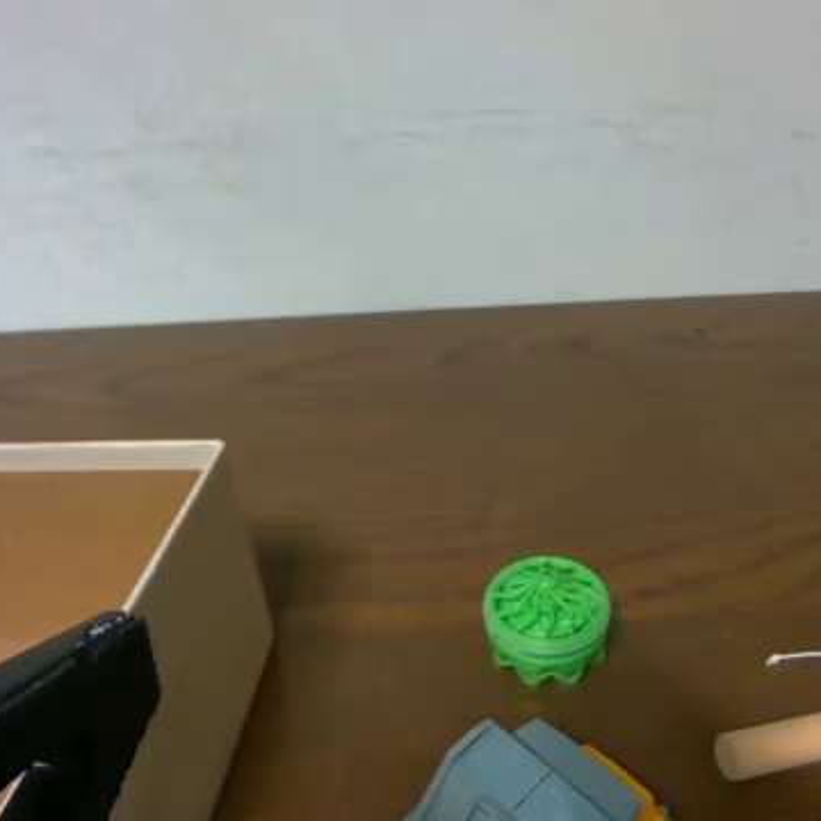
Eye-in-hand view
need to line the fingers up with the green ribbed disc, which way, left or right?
right
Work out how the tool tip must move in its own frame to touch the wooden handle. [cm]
right 10.4; down 13.8; forward 11.1
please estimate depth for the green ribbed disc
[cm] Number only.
29.8
